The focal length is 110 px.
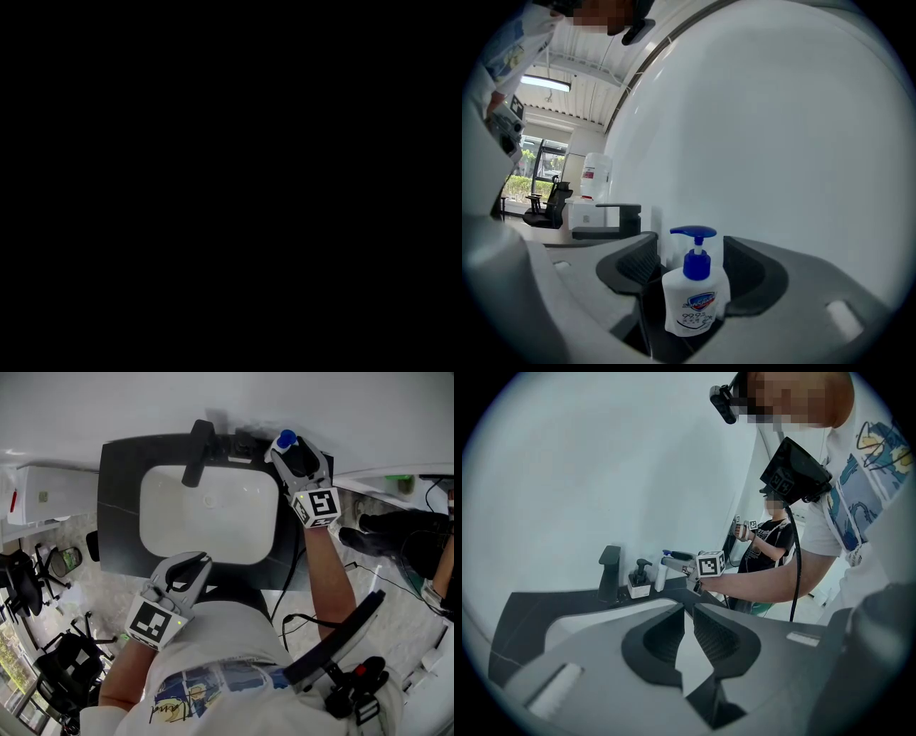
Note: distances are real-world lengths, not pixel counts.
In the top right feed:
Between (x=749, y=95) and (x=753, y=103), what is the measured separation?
19 mm

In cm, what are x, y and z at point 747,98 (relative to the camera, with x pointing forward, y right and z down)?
(13.0, 8.9, -13.2)

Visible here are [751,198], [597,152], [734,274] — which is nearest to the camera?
[734,274]

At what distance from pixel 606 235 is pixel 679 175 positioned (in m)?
0.196

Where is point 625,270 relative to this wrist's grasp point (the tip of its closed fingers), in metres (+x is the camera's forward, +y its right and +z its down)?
(-0.061, -0.030, -0.003)

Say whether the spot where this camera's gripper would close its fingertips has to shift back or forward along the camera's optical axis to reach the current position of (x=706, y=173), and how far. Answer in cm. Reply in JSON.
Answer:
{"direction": "forward", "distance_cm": 6.1}

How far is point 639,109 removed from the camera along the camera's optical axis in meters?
0.556

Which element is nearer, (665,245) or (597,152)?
(665,245)

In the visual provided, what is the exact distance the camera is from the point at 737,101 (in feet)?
0.463

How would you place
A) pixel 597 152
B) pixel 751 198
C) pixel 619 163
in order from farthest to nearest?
pixel 597 152 → pixel 619 163 → pixel 751 198

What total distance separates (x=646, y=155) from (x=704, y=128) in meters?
0.226

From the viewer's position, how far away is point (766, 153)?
0.363 feet

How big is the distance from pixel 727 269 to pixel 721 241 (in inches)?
2.30

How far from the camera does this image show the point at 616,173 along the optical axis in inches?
25.65

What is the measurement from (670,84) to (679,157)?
0.340 meters

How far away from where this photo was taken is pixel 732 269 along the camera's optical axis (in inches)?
2.74

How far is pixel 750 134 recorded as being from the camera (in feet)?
0.413

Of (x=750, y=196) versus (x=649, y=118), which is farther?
(x=649, y=118)

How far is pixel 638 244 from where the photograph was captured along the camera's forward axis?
63 millimetres

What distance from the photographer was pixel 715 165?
6.22 inches

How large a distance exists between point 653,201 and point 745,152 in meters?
0.231

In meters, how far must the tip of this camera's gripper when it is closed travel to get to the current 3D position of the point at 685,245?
0.092

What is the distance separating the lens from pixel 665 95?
12.94 inches

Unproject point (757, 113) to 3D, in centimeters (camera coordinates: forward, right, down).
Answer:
(12.0, 9.4, -9.6)

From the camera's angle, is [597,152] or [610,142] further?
[610,142]

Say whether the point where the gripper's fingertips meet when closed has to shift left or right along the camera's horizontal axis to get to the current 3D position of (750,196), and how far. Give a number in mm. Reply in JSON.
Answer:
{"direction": "right", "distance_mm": 80}

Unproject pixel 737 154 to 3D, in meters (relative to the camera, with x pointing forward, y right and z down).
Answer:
(0.136, 0.065, -0.039)
